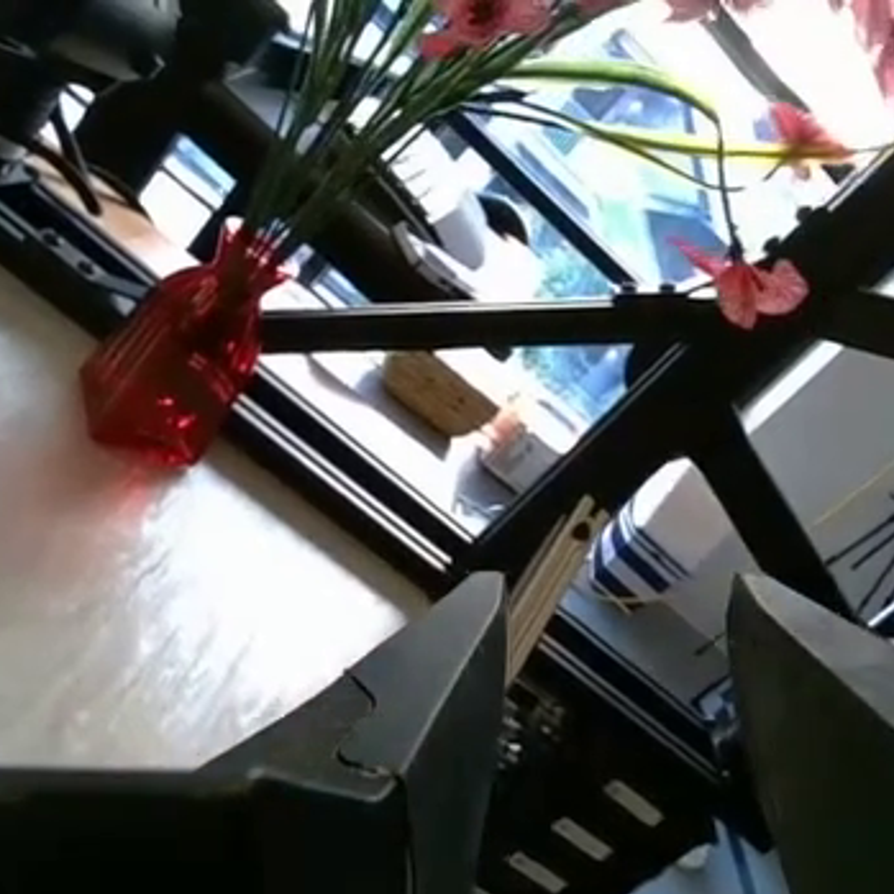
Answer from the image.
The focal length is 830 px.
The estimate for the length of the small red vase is 9.4 centimeters.
